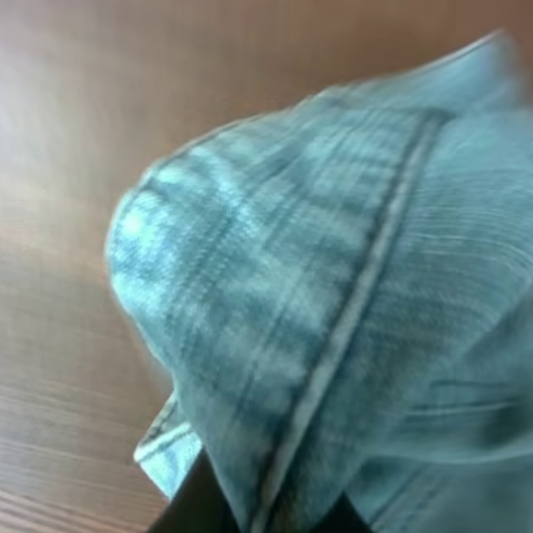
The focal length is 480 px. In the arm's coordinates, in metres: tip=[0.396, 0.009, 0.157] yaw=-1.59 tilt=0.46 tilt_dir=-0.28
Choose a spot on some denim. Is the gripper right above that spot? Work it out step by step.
Denim: at (425, 259)
Where the gripper would land: (229, 330)
Error right in the image ≈ 0.107 m
Error up in the image ≈ 0.036 m
Image right, in the arm's axes = (cos(yaw), sin(yaw)) = (cos(-1.59), sin(-1.59)) = (-0.019, -1.000)
Image up, in the arm's axes = (-sin(yaw), cos(yaw)) = (1.000, -0.019)
Move = error right × image right + error up × image up = 0.107 × (-0.019, -1.000) + 0.036 × (1.000, -0.019) = (0.034, -0.108) m
New position = tip + move = (0.396, 0.009) + (0.034, -0.108) = (0.430, -0.099) m
Length of the move = √(0.034² + (-0.108)²) = 0.113 m
Lined up (within 0.02 m)? 0.113 ≥ 0.02, so no
